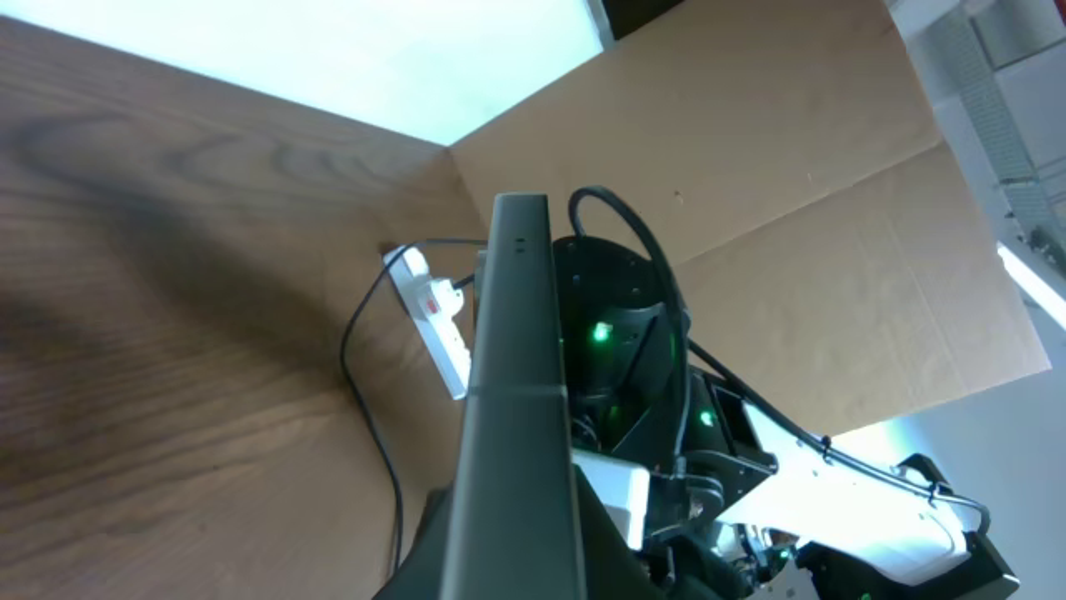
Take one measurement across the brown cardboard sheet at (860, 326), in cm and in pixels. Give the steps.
Real span ≈ 38.8 cm
Endpoints: (807, 207), (899, 412)
Span in the image = sqrt((899 - 807)^2 + (412 - 207)^2) = 225 px
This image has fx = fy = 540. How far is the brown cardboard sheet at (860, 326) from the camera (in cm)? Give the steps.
Distance from the camera = focal length * real span / span in the image = 540 * 38.8 / 225 = 93.1 cm
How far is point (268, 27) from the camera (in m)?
0.51
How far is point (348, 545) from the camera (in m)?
0.44
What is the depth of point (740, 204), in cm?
93.4
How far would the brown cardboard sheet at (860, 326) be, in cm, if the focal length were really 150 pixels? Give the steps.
Distance from the camera = focal length * real span / span in the image = 150 * 38.8 / 225 = 25.9 cm
